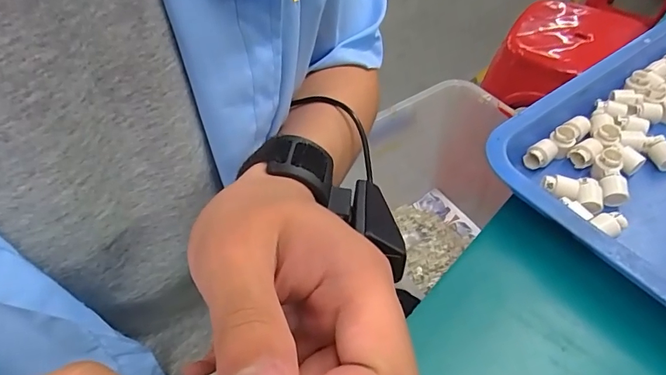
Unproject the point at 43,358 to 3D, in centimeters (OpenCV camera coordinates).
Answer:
(-16.5, 9.8, 26.1)

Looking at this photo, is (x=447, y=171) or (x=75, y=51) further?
(x=447, y=171)

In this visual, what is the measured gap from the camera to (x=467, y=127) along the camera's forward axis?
1.138 m

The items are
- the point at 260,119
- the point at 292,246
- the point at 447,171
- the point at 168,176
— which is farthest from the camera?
the point at 447,171

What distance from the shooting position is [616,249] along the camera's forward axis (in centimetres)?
31.6

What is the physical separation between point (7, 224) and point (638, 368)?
15.23 inches

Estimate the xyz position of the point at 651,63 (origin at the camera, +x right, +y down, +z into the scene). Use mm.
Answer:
(345, -134, 495)

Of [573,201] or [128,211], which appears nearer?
[128,211]

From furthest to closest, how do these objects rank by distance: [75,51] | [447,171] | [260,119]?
[447,171] → [260,119] → [75,51]

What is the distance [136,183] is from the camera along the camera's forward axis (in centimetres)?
23.4

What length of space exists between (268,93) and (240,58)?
0.029m

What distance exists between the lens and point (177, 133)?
224 mm

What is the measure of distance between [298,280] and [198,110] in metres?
0.121

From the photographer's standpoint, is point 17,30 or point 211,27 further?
point 211,27

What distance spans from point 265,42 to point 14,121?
0.401 ft

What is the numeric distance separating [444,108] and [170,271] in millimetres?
1031

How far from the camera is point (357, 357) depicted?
0.125m

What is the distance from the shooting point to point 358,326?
0.129 m

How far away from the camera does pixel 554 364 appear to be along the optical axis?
0.307 m

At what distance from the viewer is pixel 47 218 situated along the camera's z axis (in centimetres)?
20.9

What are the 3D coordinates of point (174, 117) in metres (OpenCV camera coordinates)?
(-0.076, -0.034, 0.220)

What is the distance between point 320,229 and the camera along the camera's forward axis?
152mm

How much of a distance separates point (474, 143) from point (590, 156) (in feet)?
2.405
